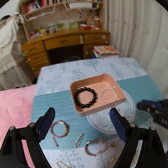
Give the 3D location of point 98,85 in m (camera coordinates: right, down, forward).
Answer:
(0.064, 0.008, 0.341)

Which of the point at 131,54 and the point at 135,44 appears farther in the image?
the point at 131,54

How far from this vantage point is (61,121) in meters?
0.24

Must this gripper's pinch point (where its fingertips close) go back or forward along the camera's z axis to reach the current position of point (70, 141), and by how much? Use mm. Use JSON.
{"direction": "forward", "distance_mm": 72}

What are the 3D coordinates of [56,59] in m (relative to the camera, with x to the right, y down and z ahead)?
(-0.459, -0.407, 1.225)

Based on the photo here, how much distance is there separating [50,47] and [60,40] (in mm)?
152

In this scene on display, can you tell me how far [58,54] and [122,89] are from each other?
1221 millimetres

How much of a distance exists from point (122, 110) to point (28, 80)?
1.32m

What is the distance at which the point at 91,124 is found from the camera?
238 mm

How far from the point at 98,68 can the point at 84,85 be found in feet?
0.48

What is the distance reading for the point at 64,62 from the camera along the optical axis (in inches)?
48.02

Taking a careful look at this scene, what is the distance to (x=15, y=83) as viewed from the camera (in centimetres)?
101.0

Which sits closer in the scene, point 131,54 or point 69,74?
point 69,74

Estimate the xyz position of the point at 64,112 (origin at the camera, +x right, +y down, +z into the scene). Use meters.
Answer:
(-0.071, 0.104, 0.267)

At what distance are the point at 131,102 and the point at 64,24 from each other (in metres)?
1.45

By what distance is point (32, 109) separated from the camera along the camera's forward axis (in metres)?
0.27

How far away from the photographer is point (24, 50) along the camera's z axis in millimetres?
765

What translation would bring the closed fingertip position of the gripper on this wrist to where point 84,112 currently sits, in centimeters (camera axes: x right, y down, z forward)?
(0.7, 4.3, 9.8)

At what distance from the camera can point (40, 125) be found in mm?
67

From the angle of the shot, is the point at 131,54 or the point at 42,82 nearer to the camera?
the point at 42,82

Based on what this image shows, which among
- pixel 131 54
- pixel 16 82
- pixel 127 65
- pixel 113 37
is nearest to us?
pixel 127 65

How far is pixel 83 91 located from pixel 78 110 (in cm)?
8.6

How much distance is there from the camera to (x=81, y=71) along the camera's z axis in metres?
0.41

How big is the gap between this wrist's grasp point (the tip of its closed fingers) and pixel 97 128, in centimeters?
15.1

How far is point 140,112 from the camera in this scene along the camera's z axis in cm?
24.8

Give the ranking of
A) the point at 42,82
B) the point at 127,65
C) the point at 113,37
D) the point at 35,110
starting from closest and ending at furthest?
the point at 35,110, the point at 42,82, the point at 127,65, the point at 113,37

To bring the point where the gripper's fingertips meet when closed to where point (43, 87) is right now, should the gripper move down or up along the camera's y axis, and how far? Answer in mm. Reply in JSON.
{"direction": "up", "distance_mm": 27}
